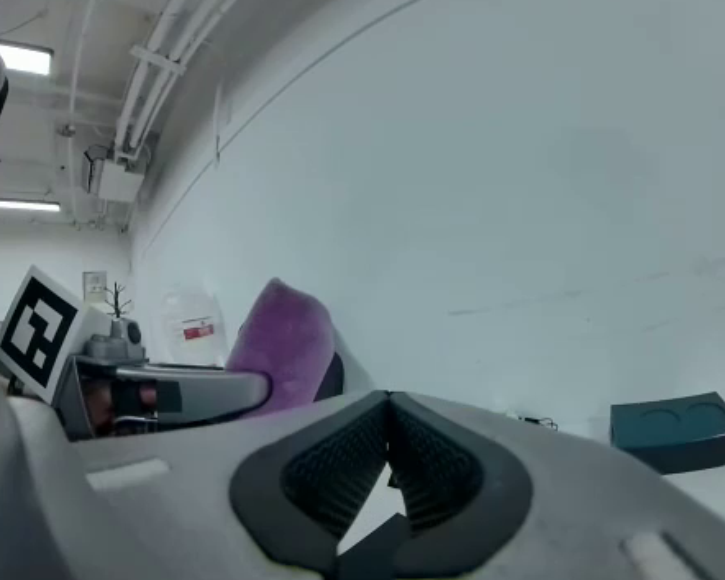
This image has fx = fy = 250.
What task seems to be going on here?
Unclear; the gripper isn't visibly holding anything
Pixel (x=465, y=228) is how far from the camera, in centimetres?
56.1 centimeters.
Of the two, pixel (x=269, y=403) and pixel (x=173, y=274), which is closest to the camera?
Pixel (x=269, y=403).
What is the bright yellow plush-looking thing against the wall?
It's purple, not yellow; it looks like a soft cushion or plush
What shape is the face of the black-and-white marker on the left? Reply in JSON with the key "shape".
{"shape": "square"}
